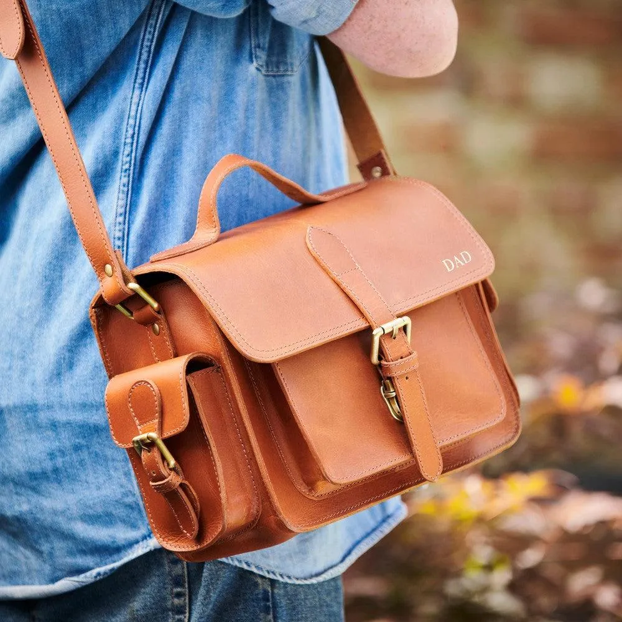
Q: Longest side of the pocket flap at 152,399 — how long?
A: Around 93 mm long.
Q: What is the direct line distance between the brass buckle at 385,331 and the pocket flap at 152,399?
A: Straight line: 199 mm.
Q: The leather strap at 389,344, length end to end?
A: close to 222 mm
